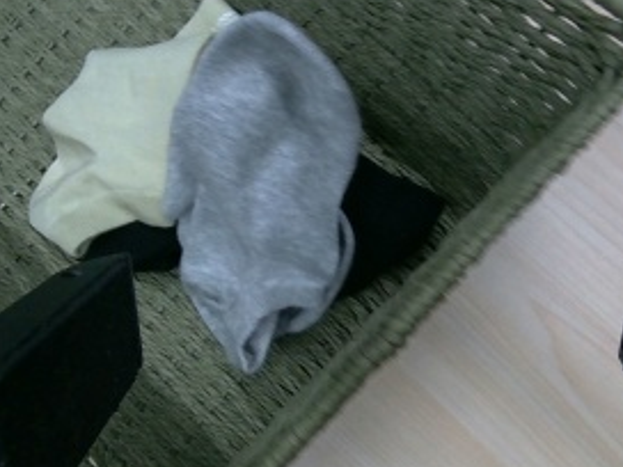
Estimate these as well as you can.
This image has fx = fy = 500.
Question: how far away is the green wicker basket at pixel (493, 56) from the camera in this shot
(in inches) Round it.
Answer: 8

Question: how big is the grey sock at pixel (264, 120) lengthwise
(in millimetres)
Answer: 139

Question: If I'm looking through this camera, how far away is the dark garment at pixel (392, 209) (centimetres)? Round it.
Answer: 22

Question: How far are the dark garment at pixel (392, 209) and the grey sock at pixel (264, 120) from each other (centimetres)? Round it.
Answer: 7

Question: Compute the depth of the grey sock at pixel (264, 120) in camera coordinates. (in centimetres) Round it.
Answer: 19

